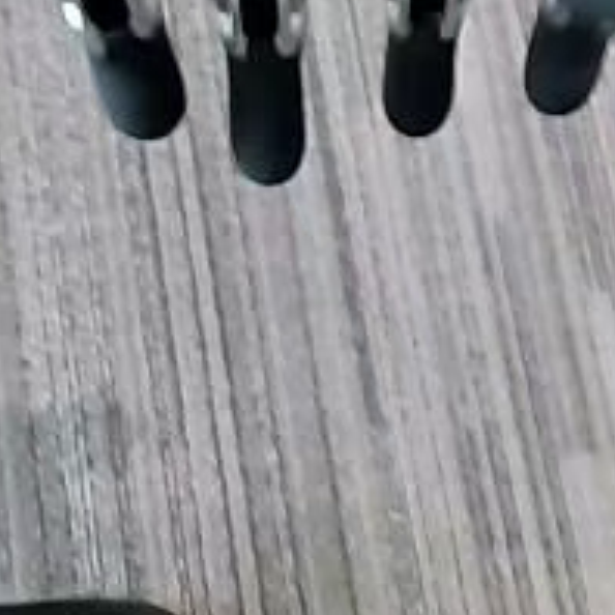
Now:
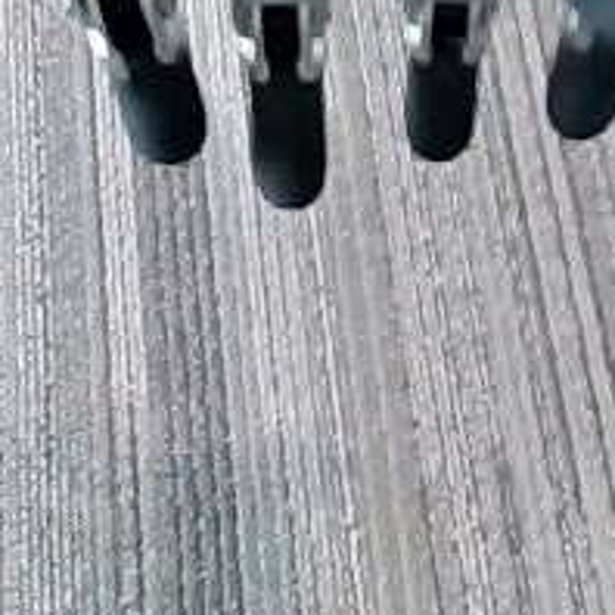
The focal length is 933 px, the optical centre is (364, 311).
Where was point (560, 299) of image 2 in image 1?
[176, 249]
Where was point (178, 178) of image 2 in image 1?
out of view
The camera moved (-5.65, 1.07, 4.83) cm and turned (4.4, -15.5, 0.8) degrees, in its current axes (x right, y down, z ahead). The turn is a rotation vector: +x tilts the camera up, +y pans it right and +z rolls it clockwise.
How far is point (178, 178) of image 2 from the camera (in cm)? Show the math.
Match in image 1: out of view, so can't triangulate
Depth: about 41.8 cm
